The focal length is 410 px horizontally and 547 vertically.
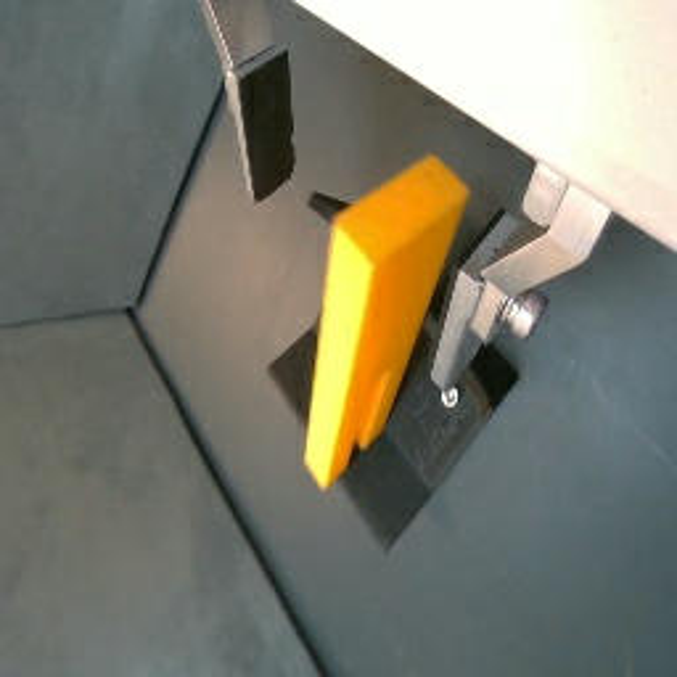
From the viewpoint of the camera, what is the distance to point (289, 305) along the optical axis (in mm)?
321

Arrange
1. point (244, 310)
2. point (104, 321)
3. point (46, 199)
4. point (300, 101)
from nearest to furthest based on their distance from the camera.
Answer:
point (300, 101)
point (244, 310)
point (46, 199)
point (104, 321)

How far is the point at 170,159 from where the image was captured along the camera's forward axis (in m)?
0.362

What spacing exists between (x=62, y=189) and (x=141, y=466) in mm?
200

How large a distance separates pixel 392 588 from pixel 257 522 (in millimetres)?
124

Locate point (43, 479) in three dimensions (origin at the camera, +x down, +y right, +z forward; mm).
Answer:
(95, -257, 365)

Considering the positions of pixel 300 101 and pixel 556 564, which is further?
pixel 300 101

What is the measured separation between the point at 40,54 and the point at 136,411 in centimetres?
23.3

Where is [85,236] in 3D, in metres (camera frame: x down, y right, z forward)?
(-0.072, -0.231, 0.387)

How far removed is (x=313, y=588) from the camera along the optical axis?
32.5cm

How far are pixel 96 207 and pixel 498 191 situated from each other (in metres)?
0.342

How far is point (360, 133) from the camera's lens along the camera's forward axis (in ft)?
0.918

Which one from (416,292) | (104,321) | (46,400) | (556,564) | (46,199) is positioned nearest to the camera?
(416,292)

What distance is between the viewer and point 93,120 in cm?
34.3

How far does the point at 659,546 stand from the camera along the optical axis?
8.10 inches

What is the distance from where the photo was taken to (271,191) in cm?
16.7

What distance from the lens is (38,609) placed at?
12.93 inches

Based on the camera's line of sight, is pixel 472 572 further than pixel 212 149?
No

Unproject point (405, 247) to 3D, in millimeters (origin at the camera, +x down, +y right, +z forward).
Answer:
(-23, 25, 140)

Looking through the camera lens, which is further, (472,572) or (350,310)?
(472,572)

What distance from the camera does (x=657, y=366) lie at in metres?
0.202

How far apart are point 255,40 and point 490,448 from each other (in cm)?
20.5

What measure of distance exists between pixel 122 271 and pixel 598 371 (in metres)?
0.399
